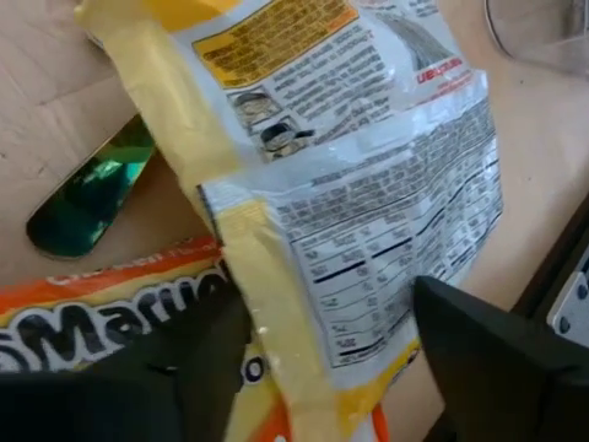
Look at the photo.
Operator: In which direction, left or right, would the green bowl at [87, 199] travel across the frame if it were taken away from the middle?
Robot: left
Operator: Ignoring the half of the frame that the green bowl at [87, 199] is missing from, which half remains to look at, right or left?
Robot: left
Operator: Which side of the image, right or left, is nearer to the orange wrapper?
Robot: left
